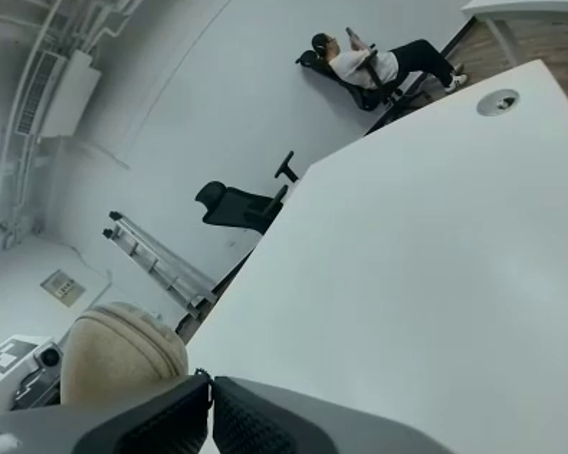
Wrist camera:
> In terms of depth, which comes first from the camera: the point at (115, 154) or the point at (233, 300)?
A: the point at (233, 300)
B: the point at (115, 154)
A: the point at (233, 300)
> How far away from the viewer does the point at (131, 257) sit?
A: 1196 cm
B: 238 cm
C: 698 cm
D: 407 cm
B: 238 cm
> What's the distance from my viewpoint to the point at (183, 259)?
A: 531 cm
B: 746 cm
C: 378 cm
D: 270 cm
D: 270 cm
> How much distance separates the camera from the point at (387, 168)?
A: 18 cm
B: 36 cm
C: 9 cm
B: 36 cm
